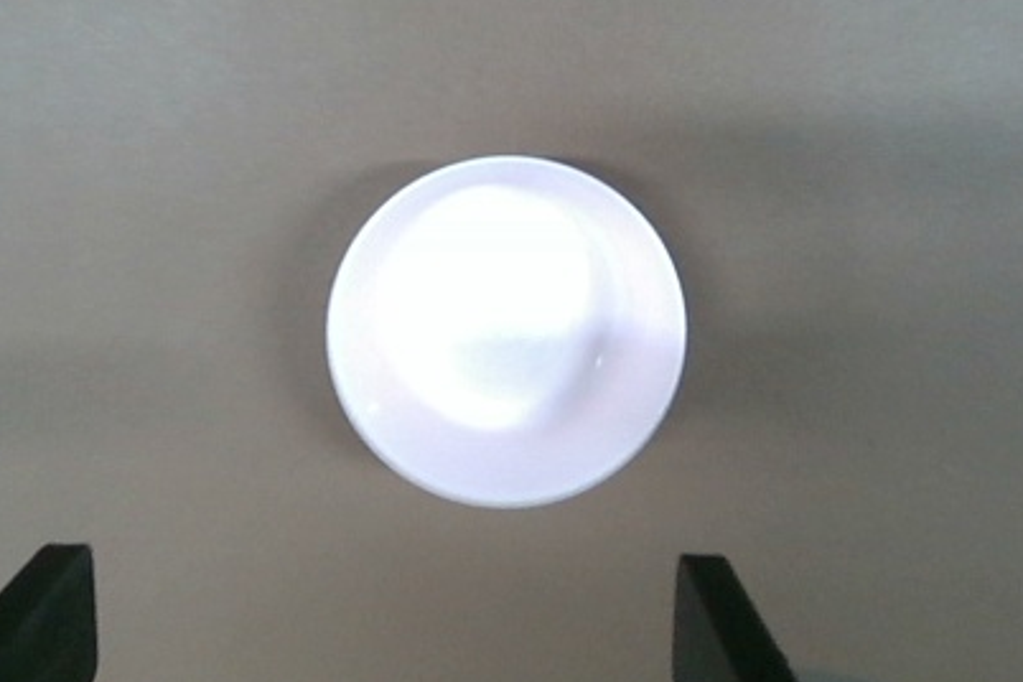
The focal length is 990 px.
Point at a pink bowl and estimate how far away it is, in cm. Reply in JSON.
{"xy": [507, 332], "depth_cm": 37.3}
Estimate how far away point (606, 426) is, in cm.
36.1
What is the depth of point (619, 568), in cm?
39.1
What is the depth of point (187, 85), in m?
0.363
